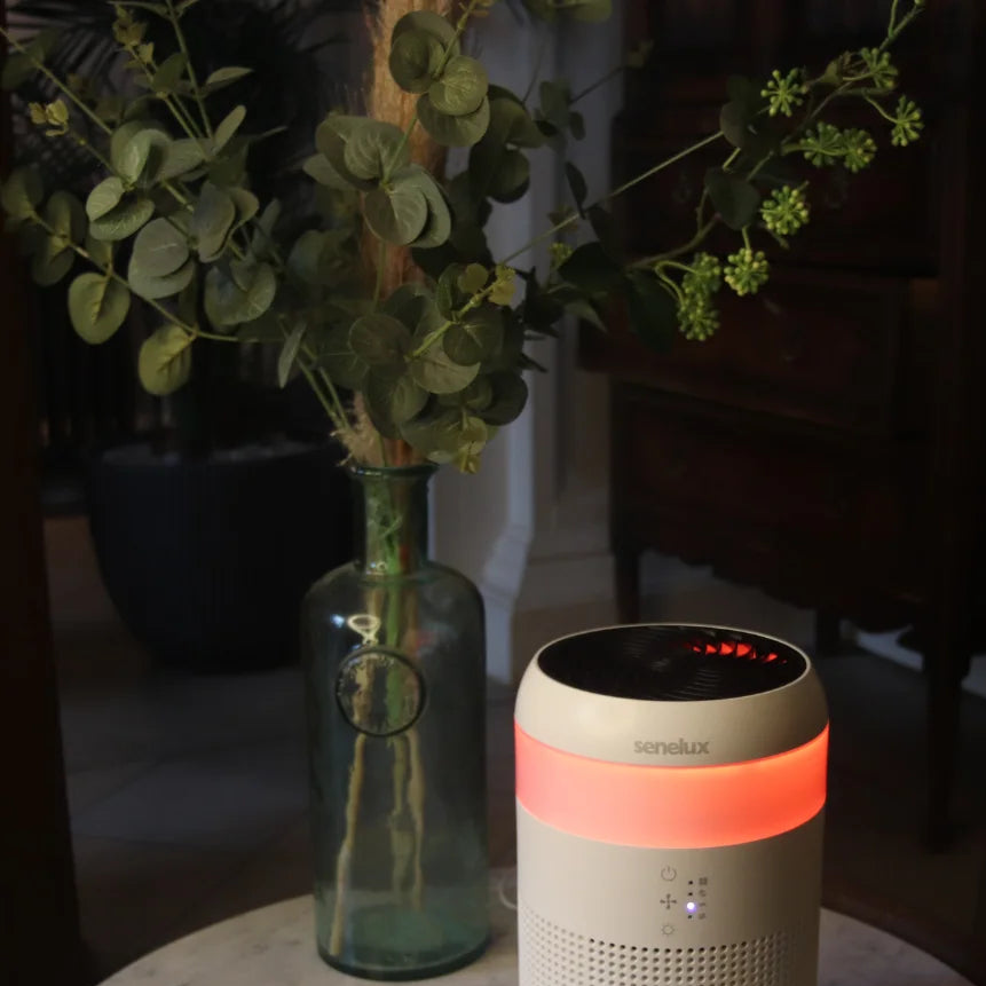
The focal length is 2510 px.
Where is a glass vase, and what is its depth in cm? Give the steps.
Position in the image: (395, 743)
Opposite edges: (391, 468), (402, 977)
Size in pixels = √((402 - 391)² + (977 - 468)²) = 509 px
Actual size ≈ 31.1 cm
Distance from the camera = focal length · actual size / size in pixels = 2510 · 31.1 / 509 = 153.4 cm
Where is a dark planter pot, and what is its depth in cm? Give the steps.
Position in the image: (218, 546)
Opposite edges: (99, 561), (349, 529)
Size in pixels = √((349 - 99)² + (561 - 529)²) = 252 px
Actual size ≈ 35.4 cm
Distance from the camera = focal length · actual size / size in pixels = 2510 · 35.4 / 252 = 352.6 cm
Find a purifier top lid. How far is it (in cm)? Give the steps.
Position in the image: (671, 695)
Opposite edges: (519, 695), (822, 697)
Size in pixels = √((822 - 519)² + (697 - 695)²) = 303 px
Actual size ≈ 16.0 cm
Distance from the camera = focal length · actual size / size in pixels = 2510 · 16.0 / 303 = 132.5 cm
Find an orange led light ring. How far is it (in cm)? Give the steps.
Position in the image: (669, 794)
Opposite edges: (515, 794), (822, 797)
Size in pixels = √((822 - 515)² + (797 - 794)²) = 307 px
Actual size ≈ 15.9 cm
Distance from the camera = focal length · actual size / size in pixels = 2510 · 15.9 / 307 = 130.0 cm
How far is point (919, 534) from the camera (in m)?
2.739
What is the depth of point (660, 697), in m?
1.309
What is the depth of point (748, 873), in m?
1.309
